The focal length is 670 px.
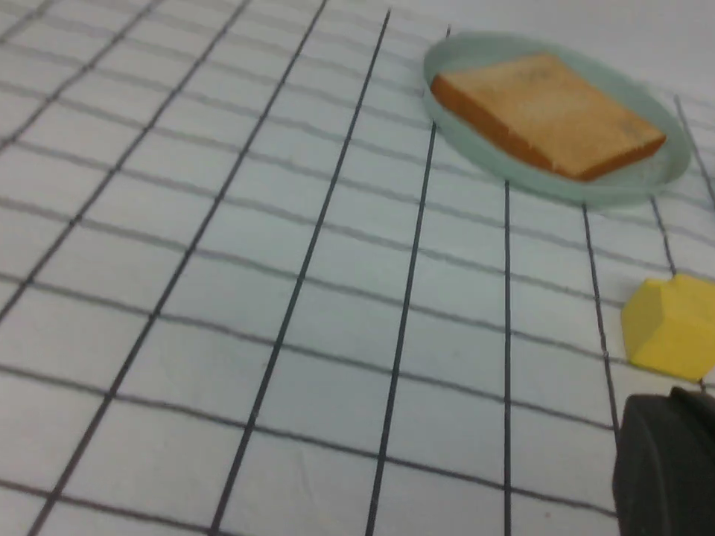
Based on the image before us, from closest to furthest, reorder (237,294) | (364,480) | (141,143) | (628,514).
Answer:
(628,514) → (364,480) → (237,294) → (141,143)

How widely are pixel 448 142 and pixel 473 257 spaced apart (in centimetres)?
10.2

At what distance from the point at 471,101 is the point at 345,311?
18.5cm

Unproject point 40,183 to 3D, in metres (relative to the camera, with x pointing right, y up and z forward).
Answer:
(-0.132, 0.035, 0.294)

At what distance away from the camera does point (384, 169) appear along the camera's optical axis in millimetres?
361

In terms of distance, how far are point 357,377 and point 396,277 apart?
62mm

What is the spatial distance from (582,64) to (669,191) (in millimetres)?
126

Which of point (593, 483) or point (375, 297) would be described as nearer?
point (593, 483)

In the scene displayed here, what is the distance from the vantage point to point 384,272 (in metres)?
0.300

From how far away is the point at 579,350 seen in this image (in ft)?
0.951

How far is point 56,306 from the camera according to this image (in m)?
0.249

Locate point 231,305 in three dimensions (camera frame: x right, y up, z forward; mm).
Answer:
(-49, -15, 264)

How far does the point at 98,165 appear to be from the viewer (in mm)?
310

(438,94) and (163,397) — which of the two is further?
(438,94)

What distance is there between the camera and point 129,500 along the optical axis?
202mm

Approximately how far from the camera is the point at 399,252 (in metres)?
0.313

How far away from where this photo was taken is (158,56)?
39.1cm

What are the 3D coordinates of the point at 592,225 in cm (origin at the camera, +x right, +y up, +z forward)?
(13.2, 2.4, 36.9)

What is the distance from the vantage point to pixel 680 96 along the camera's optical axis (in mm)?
536

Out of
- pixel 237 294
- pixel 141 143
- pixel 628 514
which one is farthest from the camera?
pixel 141 143

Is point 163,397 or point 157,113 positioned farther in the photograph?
point 157,113

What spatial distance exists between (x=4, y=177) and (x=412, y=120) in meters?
0.220

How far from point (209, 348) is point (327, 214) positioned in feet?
0.329
